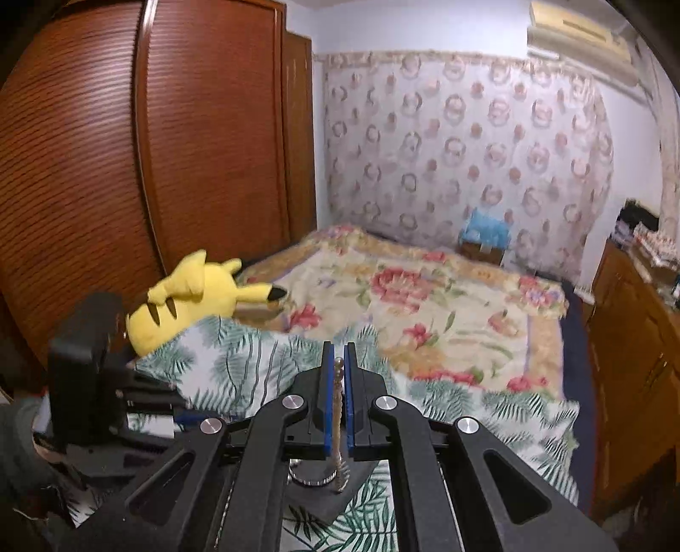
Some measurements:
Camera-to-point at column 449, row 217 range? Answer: 1783 millimetres
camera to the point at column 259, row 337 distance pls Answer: 429 millimetres
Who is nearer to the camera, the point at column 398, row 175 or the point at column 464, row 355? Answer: the point at column 464, row 355
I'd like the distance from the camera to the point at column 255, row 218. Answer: 1192 millimetres
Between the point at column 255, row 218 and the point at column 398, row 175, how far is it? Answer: 1197 millimetres
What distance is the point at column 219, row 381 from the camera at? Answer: 345 millimetres
